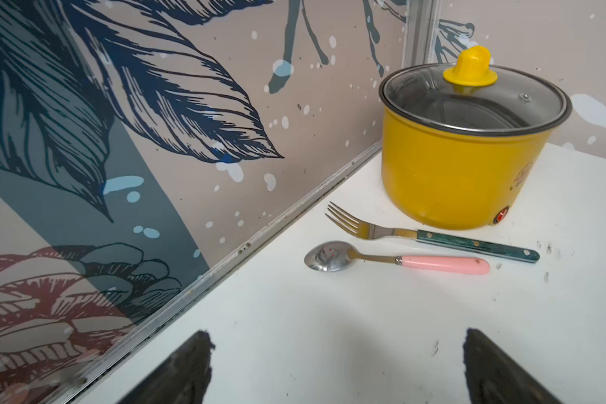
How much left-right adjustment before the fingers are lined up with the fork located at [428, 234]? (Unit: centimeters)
right: 10.0
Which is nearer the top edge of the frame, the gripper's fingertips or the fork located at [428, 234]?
the fork located at [428, 234]
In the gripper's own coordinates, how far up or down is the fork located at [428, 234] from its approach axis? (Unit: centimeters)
down: 7.4
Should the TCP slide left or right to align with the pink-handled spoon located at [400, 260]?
right
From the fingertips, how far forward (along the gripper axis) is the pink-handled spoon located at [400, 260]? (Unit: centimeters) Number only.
14.4
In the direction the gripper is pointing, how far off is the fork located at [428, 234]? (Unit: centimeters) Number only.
16.8
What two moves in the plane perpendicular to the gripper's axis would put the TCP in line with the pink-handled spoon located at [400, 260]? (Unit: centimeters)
right: 6.5 and down: 8.6
